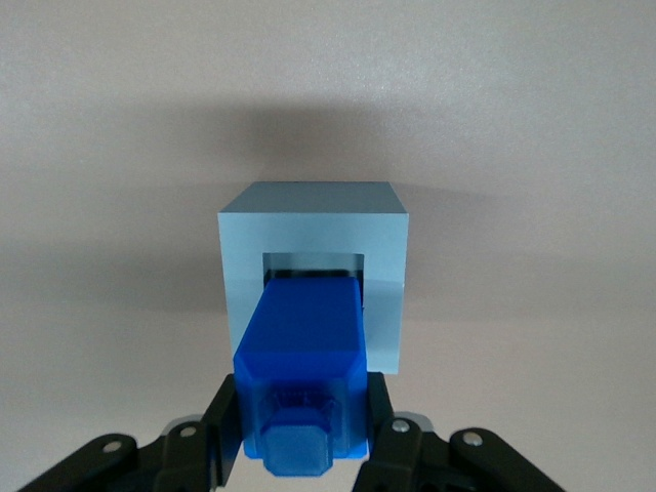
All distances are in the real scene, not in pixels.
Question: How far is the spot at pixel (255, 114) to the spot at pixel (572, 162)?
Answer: 206 mm

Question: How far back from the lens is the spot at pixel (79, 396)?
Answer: 322 mm

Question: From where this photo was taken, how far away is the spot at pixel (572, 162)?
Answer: 253 mm

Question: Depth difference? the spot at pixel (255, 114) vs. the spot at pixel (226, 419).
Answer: 128 mm

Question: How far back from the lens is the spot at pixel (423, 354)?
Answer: 301 mm

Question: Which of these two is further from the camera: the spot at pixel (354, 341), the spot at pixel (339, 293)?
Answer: the spot at pixel (339, 293)

